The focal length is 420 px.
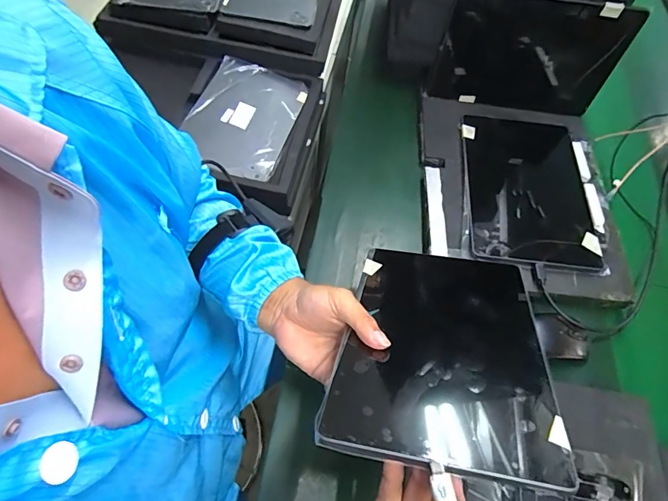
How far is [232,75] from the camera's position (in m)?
0.754

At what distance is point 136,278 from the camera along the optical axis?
286mm

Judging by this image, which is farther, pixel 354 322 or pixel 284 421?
pixel 284 421

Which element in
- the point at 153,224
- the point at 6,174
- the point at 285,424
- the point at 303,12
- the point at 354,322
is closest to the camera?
the point at 6,174

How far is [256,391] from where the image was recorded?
0.640 m

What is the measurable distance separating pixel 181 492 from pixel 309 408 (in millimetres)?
145

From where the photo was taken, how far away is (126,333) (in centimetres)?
26.9

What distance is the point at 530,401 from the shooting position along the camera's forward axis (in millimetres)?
306

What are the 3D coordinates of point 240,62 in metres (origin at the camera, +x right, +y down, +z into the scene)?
(-0.172, -0.346, 0.767)

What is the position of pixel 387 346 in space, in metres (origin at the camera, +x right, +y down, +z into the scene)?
(0.044, 0.080, 0.348)

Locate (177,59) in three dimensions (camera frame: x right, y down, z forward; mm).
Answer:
(-297, -362, 790)

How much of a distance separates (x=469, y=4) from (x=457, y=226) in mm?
553

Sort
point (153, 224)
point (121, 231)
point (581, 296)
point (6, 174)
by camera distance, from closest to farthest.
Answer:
point (6, 174), point (121, 231), point (153, 224), point (581, 296)

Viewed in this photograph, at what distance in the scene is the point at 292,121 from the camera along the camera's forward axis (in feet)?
2.443

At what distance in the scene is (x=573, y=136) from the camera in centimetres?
65.6

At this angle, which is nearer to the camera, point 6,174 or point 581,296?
point 6,174

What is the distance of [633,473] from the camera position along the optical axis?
41.7 cm

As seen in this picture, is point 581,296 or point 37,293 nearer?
point 37,293

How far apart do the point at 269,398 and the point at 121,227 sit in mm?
923

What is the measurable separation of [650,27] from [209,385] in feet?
3.769

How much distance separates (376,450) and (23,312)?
220 mm

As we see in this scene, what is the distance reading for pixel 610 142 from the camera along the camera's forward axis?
0.756 m

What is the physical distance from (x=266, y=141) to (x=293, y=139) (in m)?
0.046
